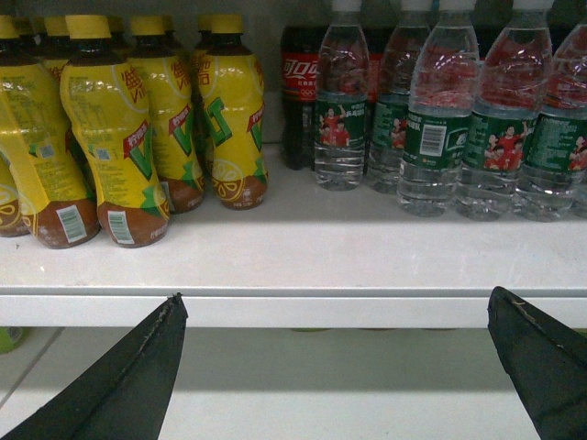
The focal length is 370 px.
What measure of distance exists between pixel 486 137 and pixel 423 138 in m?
0.062

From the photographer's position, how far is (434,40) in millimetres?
346

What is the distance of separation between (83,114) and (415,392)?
507 millimetres

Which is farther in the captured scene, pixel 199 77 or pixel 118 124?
pixel 199 77

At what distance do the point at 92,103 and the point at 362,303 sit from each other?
27.2 centimetres

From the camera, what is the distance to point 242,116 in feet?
1.232

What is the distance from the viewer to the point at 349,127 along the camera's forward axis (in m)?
0.436

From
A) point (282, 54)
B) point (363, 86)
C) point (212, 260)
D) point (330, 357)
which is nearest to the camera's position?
point (212, 260)

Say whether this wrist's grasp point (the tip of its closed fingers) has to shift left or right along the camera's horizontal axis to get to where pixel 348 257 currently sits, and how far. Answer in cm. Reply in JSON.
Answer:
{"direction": "right", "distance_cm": 3.7}

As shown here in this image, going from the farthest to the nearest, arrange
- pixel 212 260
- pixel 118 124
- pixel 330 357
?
pixel 330 357 → pixel 212 260 → pixel 118 124

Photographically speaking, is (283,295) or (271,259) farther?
(271,259)

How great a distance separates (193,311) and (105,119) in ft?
0.570

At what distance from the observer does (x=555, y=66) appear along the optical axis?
1.136ft

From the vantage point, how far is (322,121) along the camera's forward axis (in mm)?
442

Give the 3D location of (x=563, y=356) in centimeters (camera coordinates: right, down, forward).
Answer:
(5.5, 2.6, 7.6)

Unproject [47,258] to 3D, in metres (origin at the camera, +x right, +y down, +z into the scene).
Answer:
(-0.243, 0.028, 0.351)

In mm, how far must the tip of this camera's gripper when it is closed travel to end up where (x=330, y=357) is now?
488

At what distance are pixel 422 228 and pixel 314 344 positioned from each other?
0.907 feet

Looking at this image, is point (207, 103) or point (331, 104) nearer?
point (207, 103)

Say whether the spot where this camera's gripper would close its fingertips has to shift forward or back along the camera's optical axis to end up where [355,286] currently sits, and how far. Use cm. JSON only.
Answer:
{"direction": "forward", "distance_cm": 21.7}

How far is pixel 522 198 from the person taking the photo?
40.8 centimetres

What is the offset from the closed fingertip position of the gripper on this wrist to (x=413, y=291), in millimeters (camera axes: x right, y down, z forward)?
(88, 31, 216)

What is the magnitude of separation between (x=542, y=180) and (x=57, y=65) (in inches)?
19.23

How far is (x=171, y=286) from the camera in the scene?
31.8 centimetres

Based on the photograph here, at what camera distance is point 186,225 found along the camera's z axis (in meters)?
0.403

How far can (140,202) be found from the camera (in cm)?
34.3

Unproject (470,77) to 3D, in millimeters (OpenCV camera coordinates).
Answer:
(162, -145, 349)
